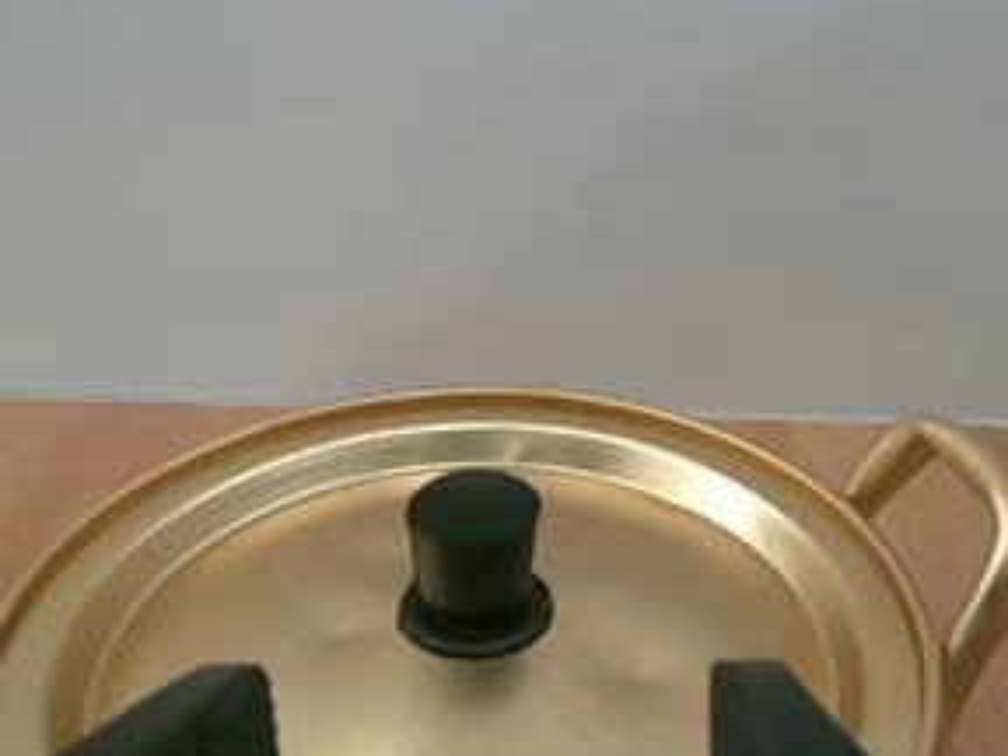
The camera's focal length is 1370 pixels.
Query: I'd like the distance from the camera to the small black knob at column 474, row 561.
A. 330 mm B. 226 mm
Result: B
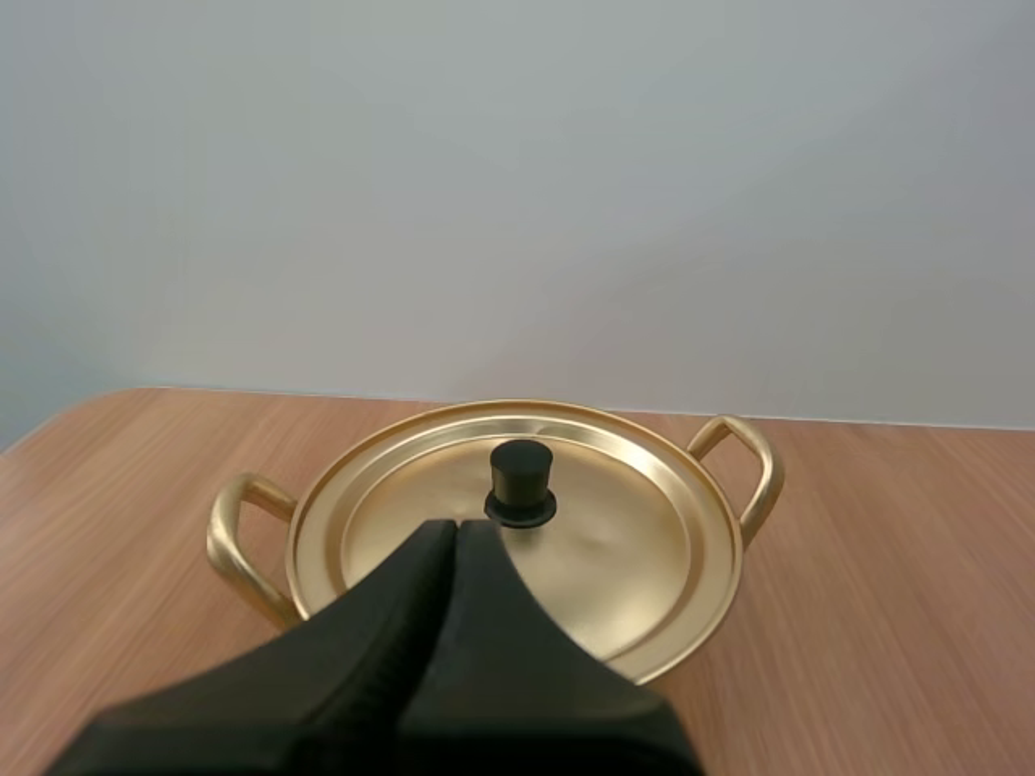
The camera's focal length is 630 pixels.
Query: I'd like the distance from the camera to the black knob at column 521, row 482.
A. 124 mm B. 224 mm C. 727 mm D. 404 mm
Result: B
